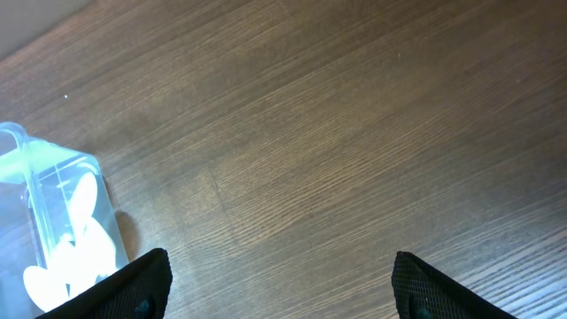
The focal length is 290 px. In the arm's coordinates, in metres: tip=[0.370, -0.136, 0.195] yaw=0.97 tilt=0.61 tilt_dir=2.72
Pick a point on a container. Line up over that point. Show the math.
Container: pixel (62, 246)
Going straight down, the gripper lands at: (306, 226)
Error right in the image ≈ -0.278 m
Error up in the image ≈ -0.027 m
Image right, in the arm's axes = (cos(yaw), sin(yaw)) = (cos(0.97), sin(0.97)) = (0.565, 0.825)
Image up, in the arm's axes = (-sin(yaw), cos(yaw)) = (-0.825, 0.565)
Move = error right × image right + error up × image up = -0.278 × (0.565, 0.825) + (-0.027) × (-0.825, 0.565) = (-0.135, -0.245) m
Target = tip + move = (0.370, -0.136) + (-0.135, -0.245) = (0.235, -0.381) m
Length of the move = √((-0.135)² + (-0.245)²) = 0.280 m
Lined up already (within 0.02 m)? 0.280 ≥ 0.02, so no
